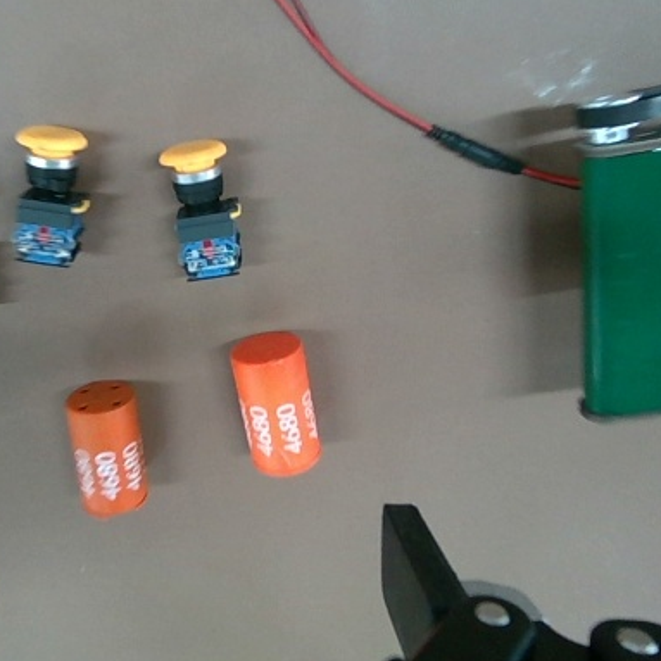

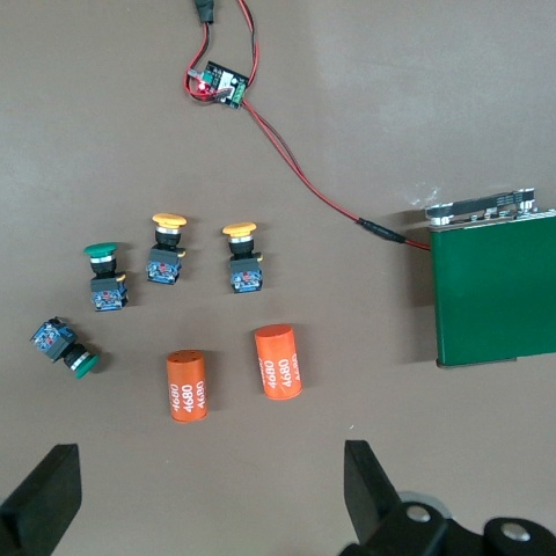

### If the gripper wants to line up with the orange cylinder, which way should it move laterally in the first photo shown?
left

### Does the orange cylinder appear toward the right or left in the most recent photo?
left

